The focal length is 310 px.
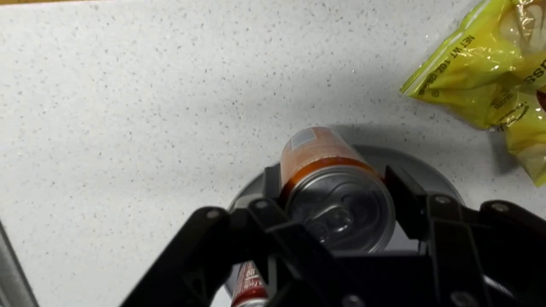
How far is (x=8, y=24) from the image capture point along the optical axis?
0.264m

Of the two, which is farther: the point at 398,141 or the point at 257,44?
the point at 398,141

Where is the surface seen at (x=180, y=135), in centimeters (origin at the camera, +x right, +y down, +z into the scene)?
(-8.9, -1.7, 29.4)

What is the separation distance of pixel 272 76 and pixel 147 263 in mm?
251

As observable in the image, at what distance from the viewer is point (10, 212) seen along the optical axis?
0.332 meters

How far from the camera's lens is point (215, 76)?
0.274m

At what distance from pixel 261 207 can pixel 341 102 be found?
0.182m

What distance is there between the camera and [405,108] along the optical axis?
280mm

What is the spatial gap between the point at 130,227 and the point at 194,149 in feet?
0.389

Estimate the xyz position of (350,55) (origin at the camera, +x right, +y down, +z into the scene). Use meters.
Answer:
(0.064, -0.084, 0.266)

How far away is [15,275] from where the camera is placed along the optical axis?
366mm

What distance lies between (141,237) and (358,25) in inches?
11.89

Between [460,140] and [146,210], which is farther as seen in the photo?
[146,210]

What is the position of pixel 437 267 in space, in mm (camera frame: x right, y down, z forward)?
(42, 29, 81)

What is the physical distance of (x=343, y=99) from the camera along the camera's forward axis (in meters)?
0.278

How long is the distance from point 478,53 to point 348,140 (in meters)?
0.120

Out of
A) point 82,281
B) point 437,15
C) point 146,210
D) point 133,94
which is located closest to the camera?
point 437,15

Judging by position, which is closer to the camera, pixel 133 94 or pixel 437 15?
pixel 437 15

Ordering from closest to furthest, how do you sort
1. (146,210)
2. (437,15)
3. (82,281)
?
(437,15) < (146,210) < (82,281)

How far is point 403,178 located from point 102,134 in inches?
10.65

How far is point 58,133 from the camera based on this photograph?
0.297 metres

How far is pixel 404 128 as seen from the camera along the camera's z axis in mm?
287

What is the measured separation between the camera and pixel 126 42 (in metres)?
0.266
